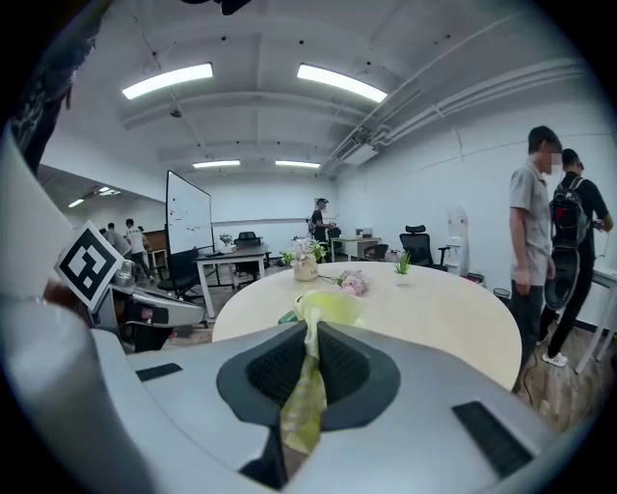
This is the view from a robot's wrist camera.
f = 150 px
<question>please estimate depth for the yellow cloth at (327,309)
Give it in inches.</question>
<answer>Around 4.6in</answer>
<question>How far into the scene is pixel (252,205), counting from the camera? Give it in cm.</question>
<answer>Around 457.6cm</answer>
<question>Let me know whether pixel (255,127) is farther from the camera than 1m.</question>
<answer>Yes</answer>
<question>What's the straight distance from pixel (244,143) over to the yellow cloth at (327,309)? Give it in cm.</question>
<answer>Around 479.5cm</answer>
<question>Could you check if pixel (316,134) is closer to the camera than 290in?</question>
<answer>Yes</answer>
